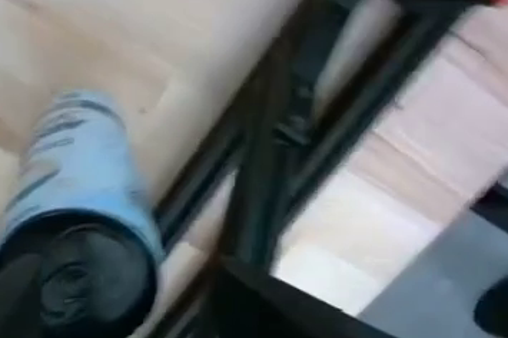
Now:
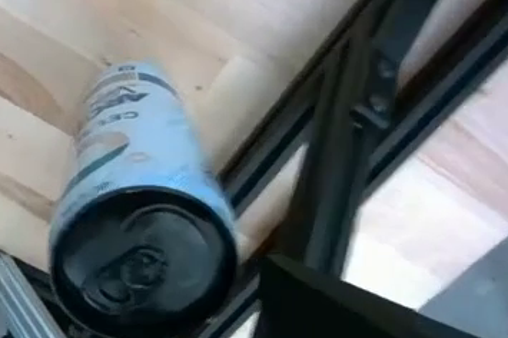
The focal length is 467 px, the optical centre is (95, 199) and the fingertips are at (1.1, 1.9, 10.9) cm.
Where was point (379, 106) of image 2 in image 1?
[298, 125]
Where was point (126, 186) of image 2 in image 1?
[52, 209]
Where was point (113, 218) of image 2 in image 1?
[45, 237]
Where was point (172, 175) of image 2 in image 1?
[96, 197]
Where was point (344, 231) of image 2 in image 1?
[271, 239]
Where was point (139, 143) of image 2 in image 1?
[69, 169]
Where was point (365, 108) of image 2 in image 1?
[285, 126]
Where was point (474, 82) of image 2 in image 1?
[387, 98]
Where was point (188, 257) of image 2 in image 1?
[114, 271]
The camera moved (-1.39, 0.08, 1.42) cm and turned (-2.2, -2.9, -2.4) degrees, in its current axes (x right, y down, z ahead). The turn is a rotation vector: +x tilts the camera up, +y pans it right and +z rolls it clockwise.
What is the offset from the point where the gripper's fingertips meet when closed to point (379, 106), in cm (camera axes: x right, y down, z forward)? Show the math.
In image 1: (298, 125)
Lens distortion: small
Without the rotation = (298, 125) rotated by (2.2, 2.9, 2.4) degrees = (332, 114)
Disparity in x = 332 - 379 = -47 px
Pixels from centre = 332 - 95 = 237 px
Depth = (focal length × move right - pixels from centre × move ahead) / disparity = (467 × (-1.39) - 237 × 1.42) / (-47) = (-649.13 - 336.54) / (-47) = -985.67 / (-47) = 21.0 cm
Right of the camera ≈ 13.0 cm
Down from the camera ≈ -4.2 cm
From the fingertips = (right, down, depth) - fingertips = (13.0, -4.2, 21.0) - (1.1, 1.9, 10.9) = (11.9, -6.1, 10.1) cm
Between the fingers? no
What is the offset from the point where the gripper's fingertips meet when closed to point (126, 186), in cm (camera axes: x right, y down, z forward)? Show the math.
In image 1: (52, 209)
Lens distortion: small
Without the rotation = (52, 209) rotated by (2.2, 2.9, 2.4) degrees = (76, 190)
Disparity in x = 76 - 126 = -50 px
Pixels from centre = 76 - 95 = -19 px
Depth = (focal length × move right - pixels from centre × move ahead) / disparity = (467 × (-1.39) - (-19) × 1.42) / (-50) = (-649.13 - (-26.98)) / (-50) = -622.15 / (-50) = 12.4 cm
Right of the camera = (x - centre x) × depth / focal length = (126 - 95) × 12.4 / 467 = 0.8 cm
Down from the camera = (y - centre y) × depth / focal length = (186 - 199) × 12.4 / 467 = -0.3 cm
From the fingertips = (right, down, depth) - fingertips = (0.8, -0.3, 12.4) - (1.1, 1.9, 10.9) = (-0.3, -2.2, 1.5) cm
Between the fingers? no
